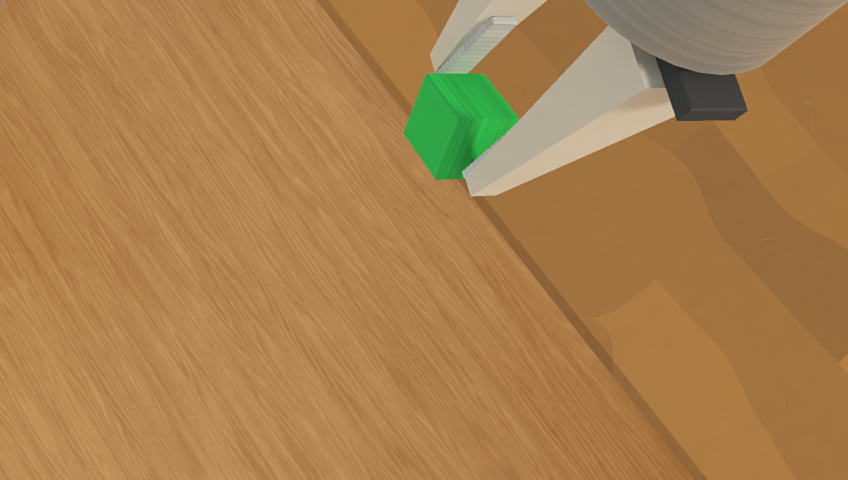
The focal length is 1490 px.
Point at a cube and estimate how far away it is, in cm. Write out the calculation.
Position in the image: (456, 121)
Edge pixels: (418, 154), (488, 80)
Span in pixels = √((488 − 418)² + (154 − 80)²) = 102 px
True span ≈ 3.1 cm
Depth = focal length × true span / span in pixels = 1490 × 3.1 / 102 = 45.3 cm
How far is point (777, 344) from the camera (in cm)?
69.0
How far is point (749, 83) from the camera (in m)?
0.738
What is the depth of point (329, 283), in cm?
158.3
